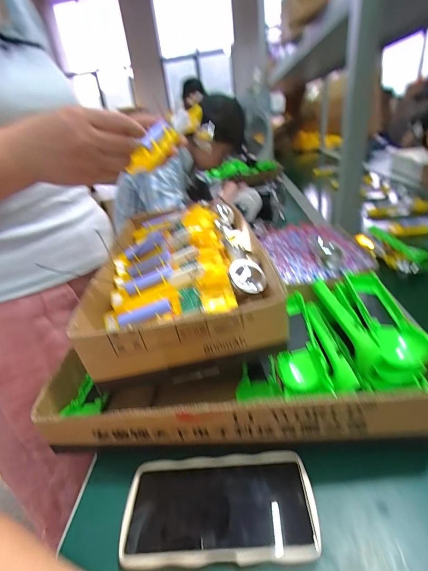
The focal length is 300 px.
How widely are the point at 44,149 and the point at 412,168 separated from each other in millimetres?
1463

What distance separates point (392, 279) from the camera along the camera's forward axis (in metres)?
0.61

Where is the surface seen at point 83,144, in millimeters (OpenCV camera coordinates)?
(-121, -130, 276)

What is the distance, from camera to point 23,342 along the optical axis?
1.237ft

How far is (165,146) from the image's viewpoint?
0.38 m

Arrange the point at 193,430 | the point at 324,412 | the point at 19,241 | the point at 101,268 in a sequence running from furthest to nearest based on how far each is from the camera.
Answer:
1. the point at 101,268
2. the point at 19,241
3. the point at 193,430
4. the point at 324,412

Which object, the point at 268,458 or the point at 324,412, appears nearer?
the point at 324,412

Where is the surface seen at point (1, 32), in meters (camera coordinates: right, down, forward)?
(-0.245, -0.292, 0.345)

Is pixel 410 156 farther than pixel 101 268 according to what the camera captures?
Yes

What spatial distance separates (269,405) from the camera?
0.27 m

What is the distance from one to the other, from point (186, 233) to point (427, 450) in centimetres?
38.2

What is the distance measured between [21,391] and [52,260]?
171 millimetres

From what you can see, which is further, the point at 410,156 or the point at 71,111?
the point at 410,156

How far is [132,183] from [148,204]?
0.08 m

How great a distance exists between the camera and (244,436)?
301 millimetres

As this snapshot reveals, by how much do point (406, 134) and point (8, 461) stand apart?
85.22 inches

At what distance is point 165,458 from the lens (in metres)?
0.31

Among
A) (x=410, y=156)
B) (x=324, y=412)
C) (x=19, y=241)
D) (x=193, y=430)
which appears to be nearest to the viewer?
(x=324, y=412)

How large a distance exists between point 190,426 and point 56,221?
0.999ft

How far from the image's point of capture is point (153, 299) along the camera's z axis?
372 mm

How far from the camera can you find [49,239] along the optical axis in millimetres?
384

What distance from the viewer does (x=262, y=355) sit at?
0.31 m

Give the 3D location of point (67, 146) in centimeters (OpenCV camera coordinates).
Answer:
(-13.7, -13.0, 28.0)
